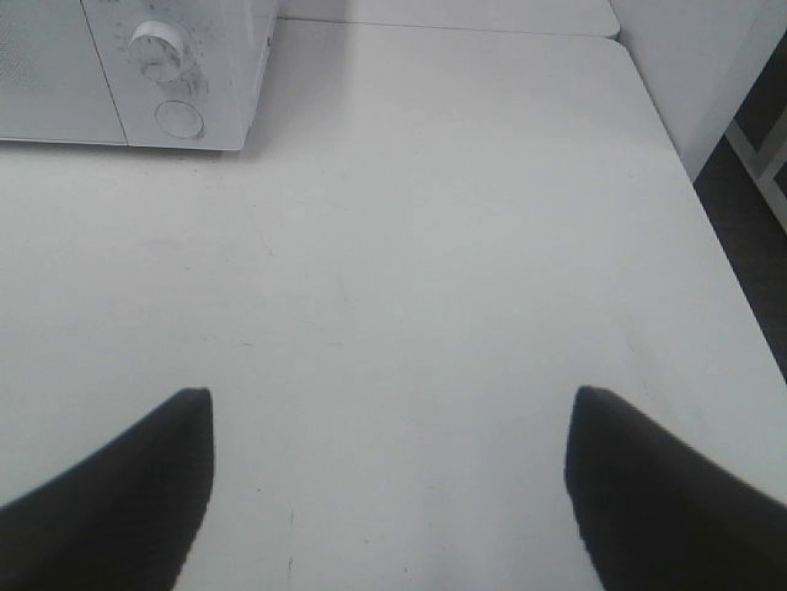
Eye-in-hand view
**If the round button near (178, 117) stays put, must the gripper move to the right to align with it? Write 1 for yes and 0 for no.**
0

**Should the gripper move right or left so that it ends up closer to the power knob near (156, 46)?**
Left.

